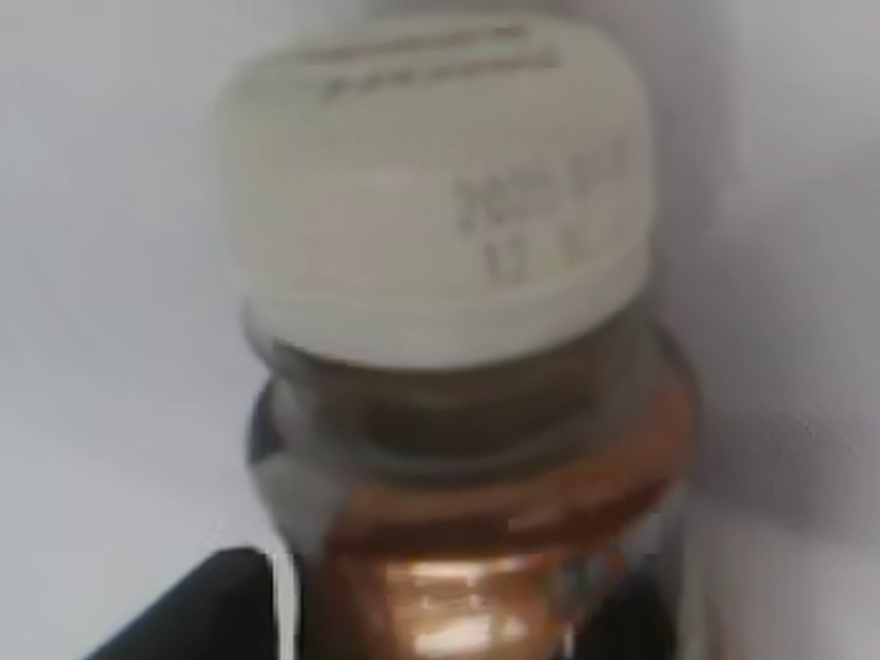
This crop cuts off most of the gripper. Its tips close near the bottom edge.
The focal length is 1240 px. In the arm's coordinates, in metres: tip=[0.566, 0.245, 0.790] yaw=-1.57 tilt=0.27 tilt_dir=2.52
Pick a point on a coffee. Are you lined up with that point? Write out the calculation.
Coffee: at (476, 582)
Spot straight below the gripper: (615, 640)
Offset right in the picture ≈ -0.009 m
Offset up in the picture ≈ 0.022 m
Picture right, in the arm's axes = (cos(yaw), sin(yaw)) = (cos(-1.57), sin(-1.57)) = (0.001, -1.000)
Picture up, in the arm's axes = (-sin(yaw), cos(yaw)) = (1.000, 0.001)
Move = offset right × picture right + offset up × picture up = -0.009 × (0.001, -1.000) + 0.022 × (1.000, 0.001) = (0.022, 0.009) m
Target = tip + move = (0.566, 0.245) + (0.022, 0.009) = (0.588, 0.254) m
Length of the move = √(0.022² + 0.009²) = 0.024 m
Lined up (within 0.02 m)? 0.024 ≥ 0.02, so no
